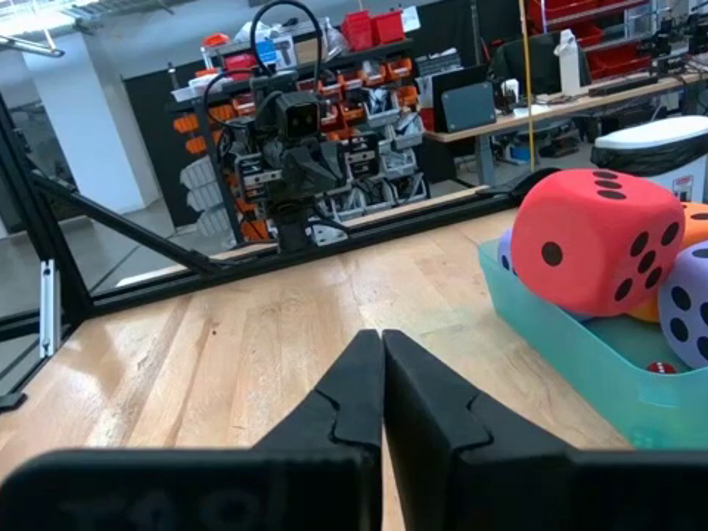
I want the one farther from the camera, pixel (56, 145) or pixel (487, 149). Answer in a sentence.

Pixel (56, 145) is deeper.

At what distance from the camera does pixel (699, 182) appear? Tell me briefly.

Approximately 239 centimetres.

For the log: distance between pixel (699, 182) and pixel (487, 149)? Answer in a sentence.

That's roughly 109 centimetres.

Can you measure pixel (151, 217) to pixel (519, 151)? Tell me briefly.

Approximately 371 centimetres.

